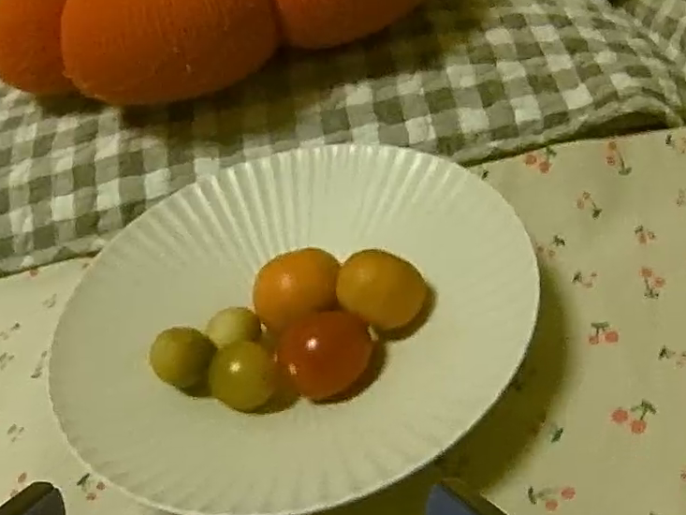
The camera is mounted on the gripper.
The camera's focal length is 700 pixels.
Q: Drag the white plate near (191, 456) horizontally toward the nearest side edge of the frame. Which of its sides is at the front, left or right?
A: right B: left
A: B
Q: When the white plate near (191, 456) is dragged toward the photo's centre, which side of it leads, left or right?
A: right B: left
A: A
